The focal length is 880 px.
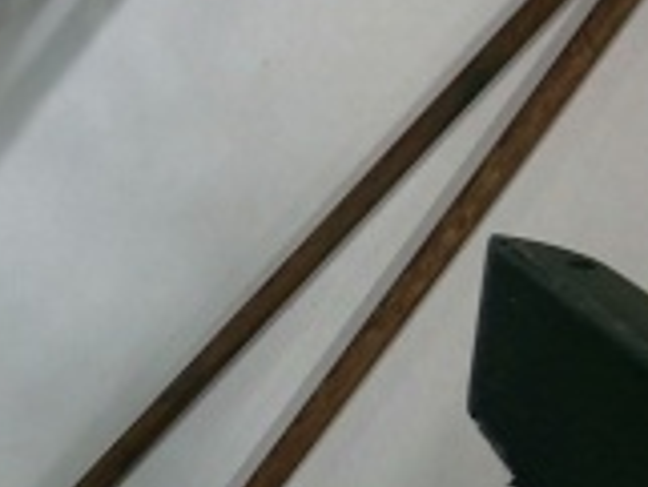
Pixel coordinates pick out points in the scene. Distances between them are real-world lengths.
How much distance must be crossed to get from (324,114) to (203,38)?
2.9 cm

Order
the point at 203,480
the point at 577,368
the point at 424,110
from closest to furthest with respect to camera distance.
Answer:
the point at 577,368 → the point at 203,480 → the point at 424,110

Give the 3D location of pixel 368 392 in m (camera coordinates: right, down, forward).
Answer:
(0.007, 0.028, 0.169)

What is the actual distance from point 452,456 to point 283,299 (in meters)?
0.04

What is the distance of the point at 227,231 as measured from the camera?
6.72 inches

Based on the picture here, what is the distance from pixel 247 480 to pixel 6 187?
0.240ft

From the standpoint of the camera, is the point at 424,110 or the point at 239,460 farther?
the point at 424,110

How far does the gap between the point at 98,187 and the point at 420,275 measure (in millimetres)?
65

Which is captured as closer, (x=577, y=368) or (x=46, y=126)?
(x=577, y=368)

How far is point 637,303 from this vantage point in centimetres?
8.8

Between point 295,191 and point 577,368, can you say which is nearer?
point 577,368

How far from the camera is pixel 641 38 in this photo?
7.62 inches

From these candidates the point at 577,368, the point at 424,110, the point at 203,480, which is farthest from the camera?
the point at 424,110

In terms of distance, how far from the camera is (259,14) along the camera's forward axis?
0.18m

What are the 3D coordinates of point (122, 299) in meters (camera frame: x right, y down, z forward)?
(-0.039, 0.011, 0.164)

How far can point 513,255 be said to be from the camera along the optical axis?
3.86 inches

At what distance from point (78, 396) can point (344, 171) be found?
0.223 ft

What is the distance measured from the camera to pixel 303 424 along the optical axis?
0.541 ft

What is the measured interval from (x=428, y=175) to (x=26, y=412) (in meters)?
0.09

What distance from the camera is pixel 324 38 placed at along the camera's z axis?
0.599ft

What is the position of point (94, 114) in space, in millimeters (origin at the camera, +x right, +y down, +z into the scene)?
(-46, -26, 171)

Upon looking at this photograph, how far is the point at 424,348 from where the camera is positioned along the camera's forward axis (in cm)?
17.2

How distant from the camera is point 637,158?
0.19m
